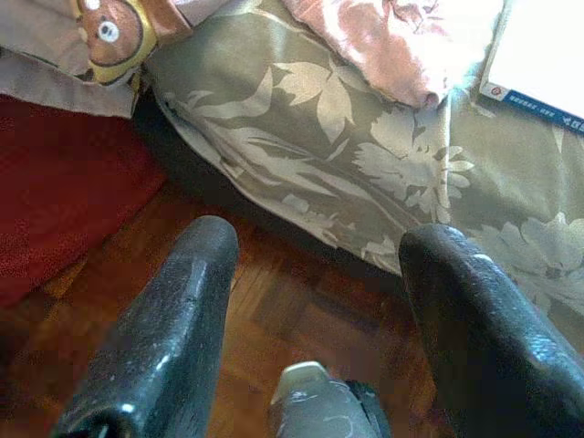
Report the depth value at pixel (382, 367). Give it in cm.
62.3 cm
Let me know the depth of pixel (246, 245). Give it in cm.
69.5 cm
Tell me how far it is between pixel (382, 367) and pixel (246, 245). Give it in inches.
12.7 in
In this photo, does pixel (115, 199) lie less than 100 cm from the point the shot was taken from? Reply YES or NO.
YES
